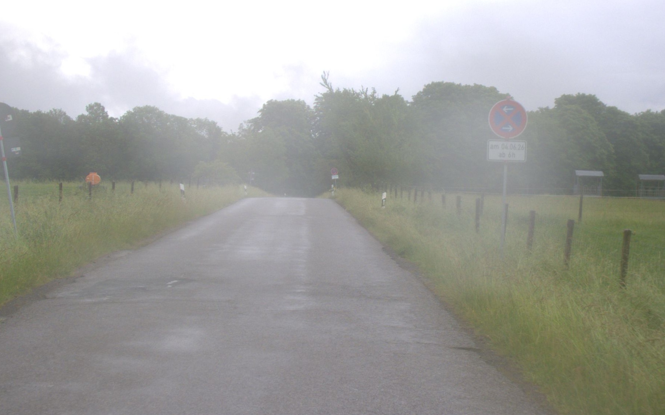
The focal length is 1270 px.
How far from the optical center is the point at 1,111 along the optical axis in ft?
69.6

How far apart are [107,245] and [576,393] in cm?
1412

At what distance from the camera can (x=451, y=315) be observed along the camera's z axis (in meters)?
14.7

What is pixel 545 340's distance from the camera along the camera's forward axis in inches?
475

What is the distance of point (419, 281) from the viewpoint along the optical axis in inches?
735

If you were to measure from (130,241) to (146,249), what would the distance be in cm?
88

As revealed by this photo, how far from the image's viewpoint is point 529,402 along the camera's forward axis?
30.4ft

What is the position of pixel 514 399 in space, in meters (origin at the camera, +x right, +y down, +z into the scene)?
(1.35, 1.42, 9.38)

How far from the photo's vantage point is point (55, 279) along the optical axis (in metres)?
17.3

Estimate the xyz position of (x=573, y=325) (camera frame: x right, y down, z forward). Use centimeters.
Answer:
(199, 97, 1045)

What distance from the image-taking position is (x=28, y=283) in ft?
53.7

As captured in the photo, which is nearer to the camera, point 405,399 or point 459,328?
point 405,399

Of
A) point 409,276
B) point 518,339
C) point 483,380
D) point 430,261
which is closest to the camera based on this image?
point 483,380

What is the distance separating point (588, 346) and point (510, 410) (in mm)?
1314

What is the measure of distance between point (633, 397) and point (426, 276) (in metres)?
11.3

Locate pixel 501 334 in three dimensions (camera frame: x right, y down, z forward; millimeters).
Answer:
(1784, 1325, 13337)

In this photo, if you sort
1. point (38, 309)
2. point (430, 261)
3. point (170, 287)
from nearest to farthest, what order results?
point (38, 309), point (170, 287), point (430, 261)

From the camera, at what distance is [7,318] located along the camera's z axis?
13973 millimetres

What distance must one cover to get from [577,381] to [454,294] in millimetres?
7509

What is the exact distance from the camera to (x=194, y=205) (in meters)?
38.5

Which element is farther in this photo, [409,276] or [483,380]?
[409,276]

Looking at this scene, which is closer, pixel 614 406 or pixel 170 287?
pixel 614 406

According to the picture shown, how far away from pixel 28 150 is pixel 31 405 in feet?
44.0
